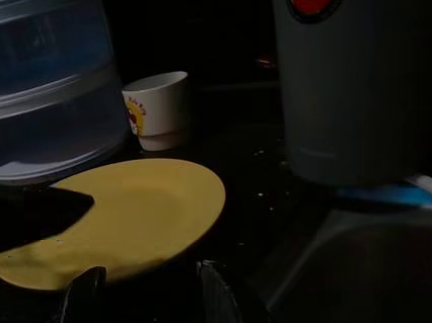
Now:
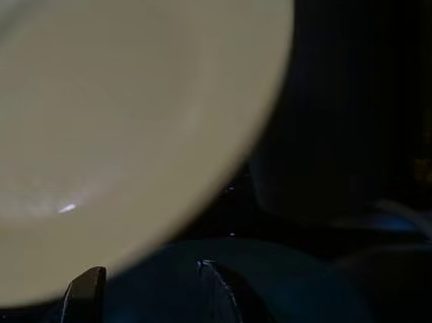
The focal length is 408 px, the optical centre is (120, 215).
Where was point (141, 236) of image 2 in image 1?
moved
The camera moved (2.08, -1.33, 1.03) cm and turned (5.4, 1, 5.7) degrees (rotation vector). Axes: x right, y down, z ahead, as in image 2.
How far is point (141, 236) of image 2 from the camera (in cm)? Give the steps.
Same point in image 1: it moved, so can't triangulate
Depth ≈ 14.7 cm
